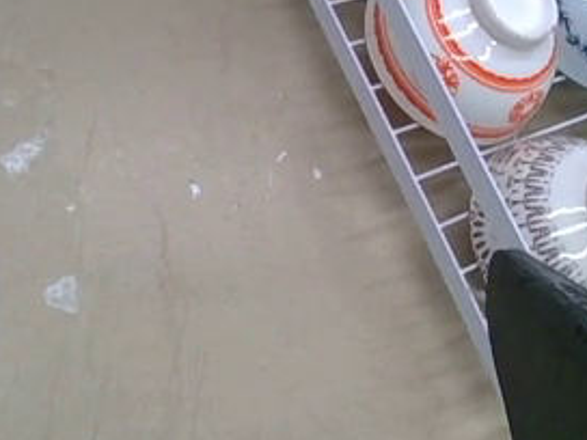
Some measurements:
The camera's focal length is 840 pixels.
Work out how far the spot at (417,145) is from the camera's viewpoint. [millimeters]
roughly 495 mm

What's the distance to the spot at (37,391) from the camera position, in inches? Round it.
roughly 15 in

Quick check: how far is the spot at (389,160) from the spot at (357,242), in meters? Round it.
roughly 0.05 m

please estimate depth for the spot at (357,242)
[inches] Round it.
roughly 18 in

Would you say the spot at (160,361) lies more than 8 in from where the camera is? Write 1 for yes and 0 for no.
1

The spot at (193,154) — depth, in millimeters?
roughly 437 mm

